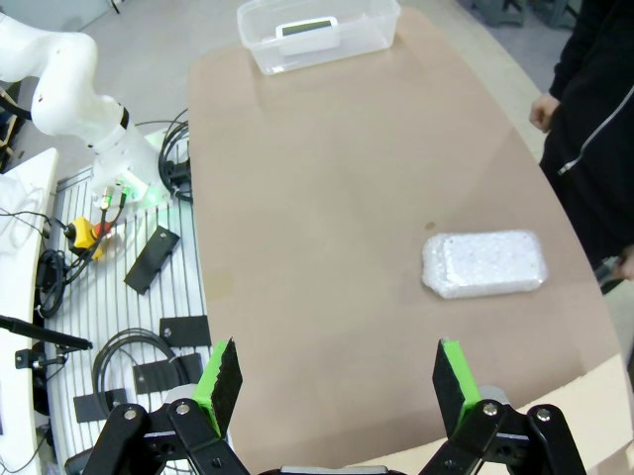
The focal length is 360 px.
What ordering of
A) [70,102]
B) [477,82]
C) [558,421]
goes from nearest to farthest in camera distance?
[558,421] < [70,102] < [477,82]

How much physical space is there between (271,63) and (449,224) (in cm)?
46.8

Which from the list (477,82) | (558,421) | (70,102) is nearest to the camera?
(558,421)

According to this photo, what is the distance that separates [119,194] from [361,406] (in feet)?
2.253

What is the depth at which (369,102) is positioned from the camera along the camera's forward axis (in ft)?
2.079

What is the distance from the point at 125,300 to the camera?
70.2 centimetres

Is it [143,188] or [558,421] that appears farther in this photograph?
[143,188]

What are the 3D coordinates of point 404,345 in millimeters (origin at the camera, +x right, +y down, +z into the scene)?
(117, 134, 460)

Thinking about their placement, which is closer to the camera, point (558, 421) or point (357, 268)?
point (558, 421)

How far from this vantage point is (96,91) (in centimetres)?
227.5

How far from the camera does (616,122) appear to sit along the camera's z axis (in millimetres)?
406

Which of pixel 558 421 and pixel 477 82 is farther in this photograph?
pixel 477 82

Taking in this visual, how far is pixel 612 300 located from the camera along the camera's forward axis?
116.9 cm

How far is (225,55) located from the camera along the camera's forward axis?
75.9 cm

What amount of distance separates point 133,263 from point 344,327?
1.711 feet

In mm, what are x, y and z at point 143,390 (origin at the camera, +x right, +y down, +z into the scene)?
(-339, 281, 605)

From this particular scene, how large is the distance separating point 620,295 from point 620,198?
114.5 cm

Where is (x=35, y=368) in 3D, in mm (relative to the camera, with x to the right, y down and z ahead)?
(-641, 278, 600)

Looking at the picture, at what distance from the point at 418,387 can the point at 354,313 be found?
0.443ft

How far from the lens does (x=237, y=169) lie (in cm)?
61.2

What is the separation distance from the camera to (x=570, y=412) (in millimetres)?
288

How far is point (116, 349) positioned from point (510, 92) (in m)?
2.164

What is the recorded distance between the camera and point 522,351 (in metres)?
0.431
